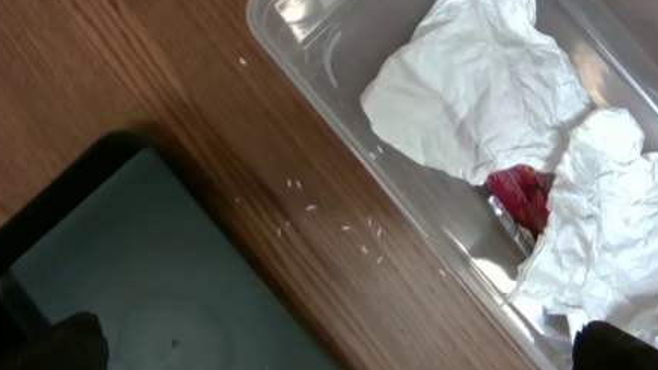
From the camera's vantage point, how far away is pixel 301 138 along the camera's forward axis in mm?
351

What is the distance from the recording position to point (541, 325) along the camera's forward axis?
0.333 metres

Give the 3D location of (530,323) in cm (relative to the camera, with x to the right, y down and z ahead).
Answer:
(14.0, 9.6, 33.8)

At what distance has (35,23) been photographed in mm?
368

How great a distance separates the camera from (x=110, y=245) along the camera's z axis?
0.362 m

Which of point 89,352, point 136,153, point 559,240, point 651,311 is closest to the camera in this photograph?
point 89,352

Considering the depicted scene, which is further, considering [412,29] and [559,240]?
[412,29]

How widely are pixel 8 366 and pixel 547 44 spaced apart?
0.327 m

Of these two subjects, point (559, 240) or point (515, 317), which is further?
point (515, 317)

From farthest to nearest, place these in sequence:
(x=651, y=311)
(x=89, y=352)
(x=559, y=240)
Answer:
(x=651, y=311), (x=559, y=240), (x=89, y=352)

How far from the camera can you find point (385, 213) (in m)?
0.347

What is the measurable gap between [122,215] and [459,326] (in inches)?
9.99

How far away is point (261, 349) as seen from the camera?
1.162 ft

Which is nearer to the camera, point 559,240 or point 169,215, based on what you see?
point 559,240

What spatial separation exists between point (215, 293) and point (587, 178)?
261mm

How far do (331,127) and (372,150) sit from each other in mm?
34

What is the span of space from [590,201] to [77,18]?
0.379 metres

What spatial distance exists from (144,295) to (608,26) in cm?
37.7

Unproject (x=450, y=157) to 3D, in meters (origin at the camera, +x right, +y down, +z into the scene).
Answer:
(0.079, -0.018, 0.316)

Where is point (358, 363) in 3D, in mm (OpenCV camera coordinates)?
(21, 126, 351)

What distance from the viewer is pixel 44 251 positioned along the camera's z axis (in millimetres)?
367

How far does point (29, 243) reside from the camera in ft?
1.198

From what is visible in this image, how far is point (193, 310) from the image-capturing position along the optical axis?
35.8 cm
